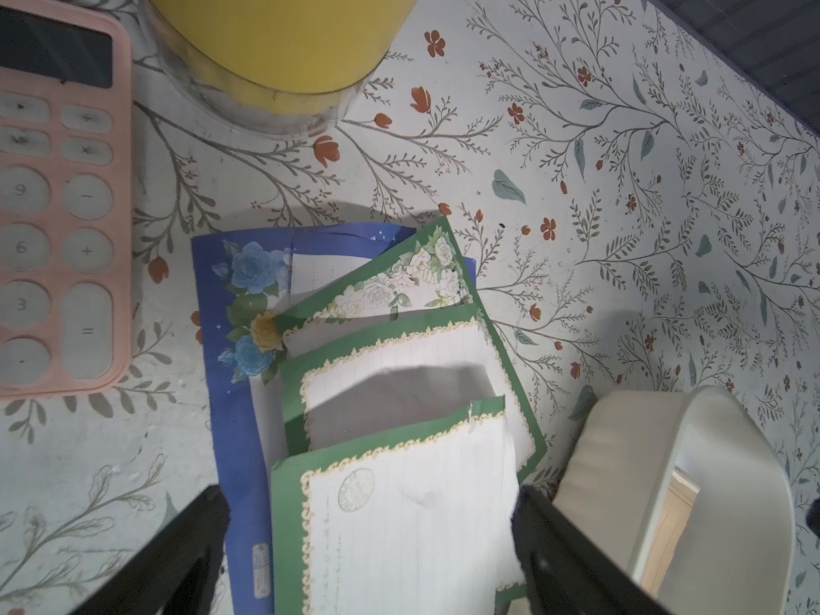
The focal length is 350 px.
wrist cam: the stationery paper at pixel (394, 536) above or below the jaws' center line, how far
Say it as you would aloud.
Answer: Down eighty-two millimetres
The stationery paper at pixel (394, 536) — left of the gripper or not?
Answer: No
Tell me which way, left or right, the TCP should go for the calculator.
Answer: Left
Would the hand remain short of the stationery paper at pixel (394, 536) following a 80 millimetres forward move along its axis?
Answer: No
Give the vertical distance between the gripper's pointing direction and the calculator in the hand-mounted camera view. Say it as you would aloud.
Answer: Up ninety-five millimetres
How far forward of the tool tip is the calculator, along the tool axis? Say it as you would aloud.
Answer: Seventy-nine millimetres
